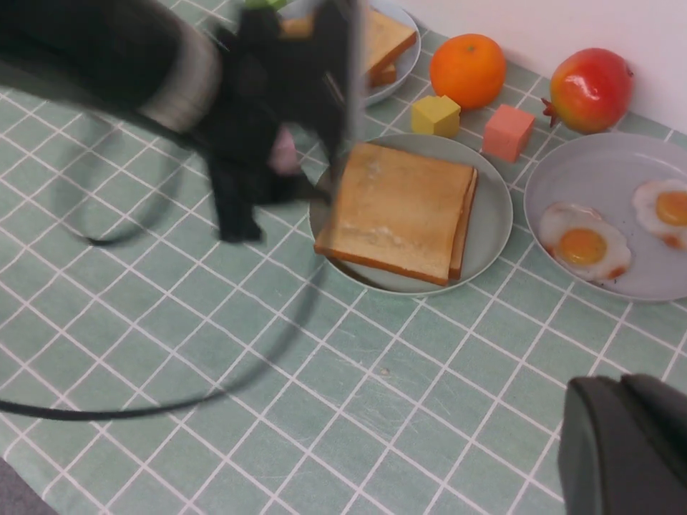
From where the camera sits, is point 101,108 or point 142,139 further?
point 142,139

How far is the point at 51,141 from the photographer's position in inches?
27.75

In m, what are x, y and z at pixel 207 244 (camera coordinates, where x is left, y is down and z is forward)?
(0.128, -0.012, 0.613)

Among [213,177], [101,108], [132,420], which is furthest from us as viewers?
[132,420]

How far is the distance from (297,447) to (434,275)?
177mm

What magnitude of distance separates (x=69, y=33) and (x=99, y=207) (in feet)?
1.353

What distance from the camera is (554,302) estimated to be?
0.555 meters

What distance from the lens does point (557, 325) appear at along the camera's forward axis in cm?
54.2

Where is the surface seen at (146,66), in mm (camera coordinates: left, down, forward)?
(87, -84, 290)

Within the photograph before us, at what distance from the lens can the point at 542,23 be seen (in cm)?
66.7

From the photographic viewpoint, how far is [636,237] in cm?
58.4

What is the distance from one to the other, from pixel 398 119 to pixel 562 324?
0.281m

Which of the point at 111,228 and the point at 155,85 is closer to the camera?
the point at 155,85

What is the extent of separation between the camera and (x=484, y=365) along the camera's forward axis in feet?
1.725

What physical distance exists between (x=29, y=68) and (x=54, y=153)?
482mm

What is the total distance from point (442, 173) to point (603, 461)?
0.507 meters

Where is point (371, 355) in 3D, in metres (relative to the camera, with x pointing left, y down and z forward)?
(-0.023, 0.082, 0.538)

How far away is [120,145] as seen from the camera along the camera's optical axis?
0.695m

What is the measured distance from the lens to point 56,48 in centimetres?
25.7

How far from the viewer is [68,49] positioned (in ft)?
0.857

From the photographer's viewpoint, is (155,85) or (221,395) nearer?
(155,85)

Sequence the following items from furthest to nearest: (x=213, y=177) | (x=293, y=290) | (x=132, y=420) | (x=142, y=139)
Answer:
(x=142, y=139) → (x=293, y=290) → (x=132, y=420) → (x=213, y=177)

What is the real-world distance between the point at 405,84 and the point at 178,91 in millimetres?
453
